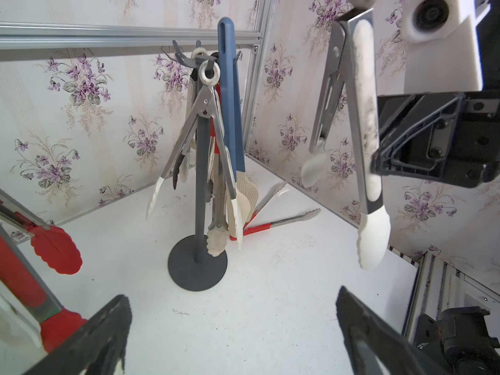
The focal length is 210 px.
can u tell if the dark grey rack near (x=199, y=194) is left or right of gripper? left
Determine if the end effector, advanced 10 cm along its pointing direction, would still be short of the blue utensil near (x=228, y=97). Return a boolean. true
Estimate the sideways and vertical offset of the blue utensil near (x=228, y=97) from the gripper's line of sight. 0.7 cm left, 6.2 cm up
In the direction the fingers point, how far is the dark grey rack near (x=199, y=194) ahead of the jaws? 26.7 cm
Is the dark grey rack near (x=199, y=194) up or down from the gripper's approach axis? down
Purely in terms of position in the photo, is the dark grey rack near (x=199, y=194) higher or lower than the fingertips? higher
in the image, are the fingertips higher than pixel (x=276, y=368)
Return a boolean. true
